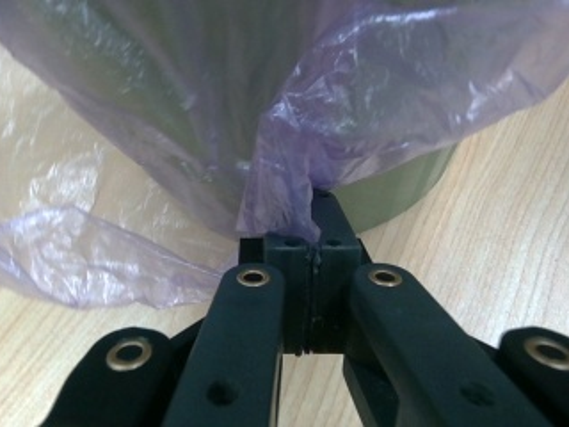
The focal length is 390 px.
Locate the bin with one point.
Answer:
[395, 191]

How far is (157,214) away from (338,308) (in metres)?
0.123

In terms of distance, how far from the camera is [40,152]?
0.209 m

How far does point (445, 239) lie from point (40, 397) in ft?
0.575

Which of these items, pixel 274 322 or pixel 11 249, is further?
pixel 11 249

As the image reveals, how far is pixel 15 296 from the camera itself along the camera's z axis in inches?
6.81

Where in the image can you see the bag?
(155, 134)

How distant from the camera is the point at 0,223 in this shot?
0.189 meters

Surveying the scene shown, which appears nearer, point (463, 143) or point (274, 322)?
point (274, 322)

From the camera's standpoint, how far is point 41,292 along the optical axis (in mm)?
171

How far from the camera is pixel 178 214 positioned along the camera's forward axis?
18.1 centimetres

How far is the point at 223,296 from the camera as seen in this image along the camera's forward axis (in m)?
0.068

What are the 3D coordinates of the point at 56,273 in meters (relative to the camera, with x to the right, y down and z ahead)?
(-0.106, 0.028, 0.174)

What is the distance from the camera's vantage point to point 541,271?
0.151 metres

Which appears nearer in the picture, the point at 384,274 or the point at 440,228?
the point at 384,274

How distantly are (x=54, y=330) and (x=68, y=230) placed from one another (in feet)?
0.158

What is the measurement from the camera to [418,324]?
6.4 cm

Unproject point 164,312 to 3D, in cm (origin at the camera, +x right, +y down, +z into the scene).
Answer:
(-5.1, 4.2, 16.1)
